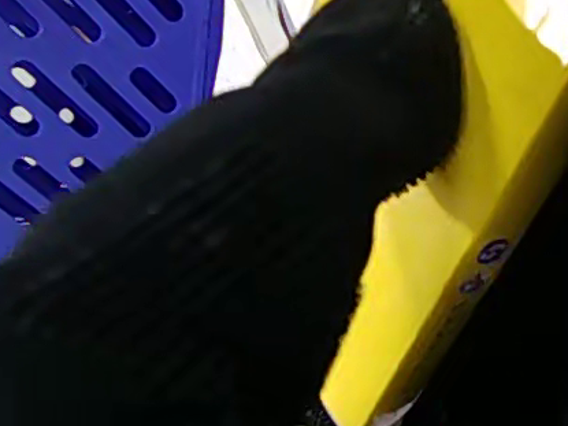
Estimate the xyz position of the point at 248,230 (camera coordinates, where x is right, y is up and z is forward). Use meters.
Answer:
(-0.003, -0.001, 0.068)

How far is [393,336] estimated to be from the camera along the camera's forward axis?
0.120 m

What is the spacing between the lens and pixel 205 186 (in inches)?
2.71

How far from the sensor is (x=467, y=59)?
10.6 centimetres

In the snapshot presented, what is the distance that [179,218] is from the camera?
0.221ft

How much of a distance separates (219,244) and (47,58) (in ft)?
1.100

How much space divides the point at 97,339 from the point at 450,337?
6.6cm

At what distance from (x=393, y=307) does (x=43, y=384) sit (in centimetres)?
6.8

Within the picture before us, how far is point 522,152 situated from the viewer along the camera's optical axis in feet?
0.309

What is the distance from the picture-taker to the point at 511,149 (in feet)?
0.316

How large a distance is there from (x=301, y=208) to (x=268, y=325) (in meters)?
0.011

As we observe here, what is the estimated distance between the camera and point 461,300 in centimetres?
11.0

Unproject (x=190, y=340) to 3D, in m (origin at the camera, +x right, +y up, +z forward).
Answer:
(-0.007, -0.010, 0.065)

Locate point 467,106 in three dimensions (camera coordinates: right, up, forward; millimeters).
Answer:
(26, 15, 105)

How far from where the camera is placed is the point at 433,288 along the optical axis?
0.364ft

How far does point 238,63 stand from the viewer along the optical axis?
359mm

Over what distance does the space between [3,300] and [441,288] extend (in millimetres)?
62
